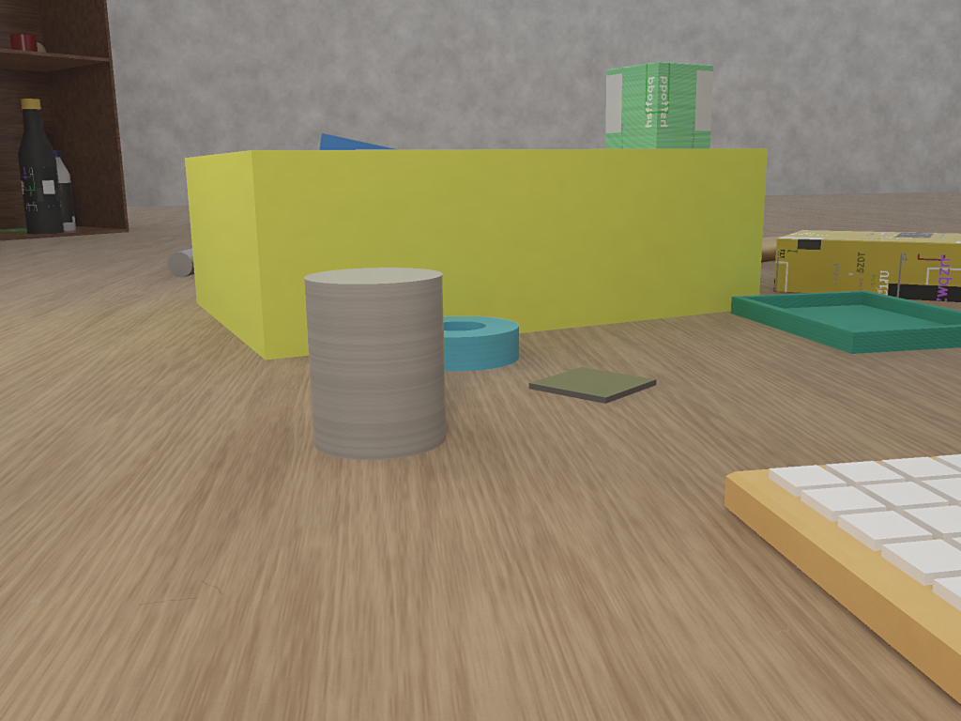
The estimated depth of the tile @ [592, 384] from the camera is 17.2 inches.
The range from the camera to the cylinder @ [376, 361] is 12.9 inches.
For point [439, 5] versus point [692, 234], closer to the camera is point [692, 234].
From the lens, point [871, 223] is about 63.0 inches away.
From the lens, the tray @ [855, 316] is about 24.3 inches away.
The depth of point [466, 637] is 8.2 inches.
